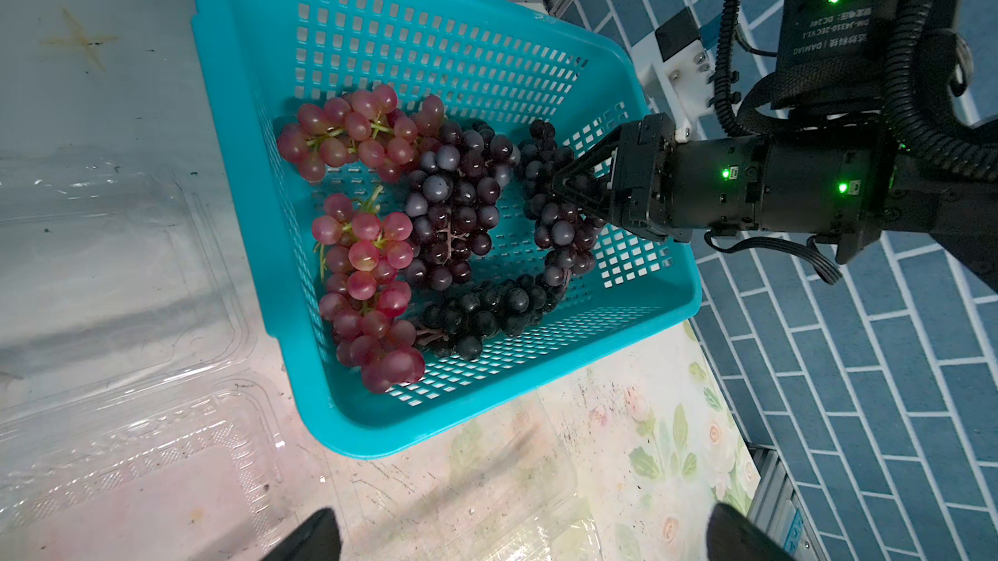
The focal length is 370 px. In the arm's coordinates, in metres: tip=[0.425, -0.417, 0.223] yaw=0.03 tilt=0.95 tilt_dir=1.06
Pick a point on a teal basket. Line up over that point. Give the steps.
Teal basket: pixel (317, 18)
Where the gripper would land: (346, 457)
Offset right in the picture ≈ -0.065 m
Offset up in the picture ≈ 0.241 m
Picture right, in the arm's axes = (cos(yaw), sin(yaw)) = (cos(0.03), sin(0.03)) = (1.000, 0.030)
Picture up, in the arm's axes = (-sin(yaw), cos(yaw)) = (-0.030, 1.000)
Move = offset right × picture right + offset up × picture up = -0.065 × (1.000, 0.030) + 0.241 × (-0.030, 1.000) = (-0.072, 0.239) m
Target = tip + move = (0.425, -0.417) + (-0.072, 0.239) = (0.353, -0.178) m
Distance to move = √((-0.072)² + 0.239²) = 0.250 m
Lined up before moving (within 0.02 m)? 0.250 ≥ 0.02, so no
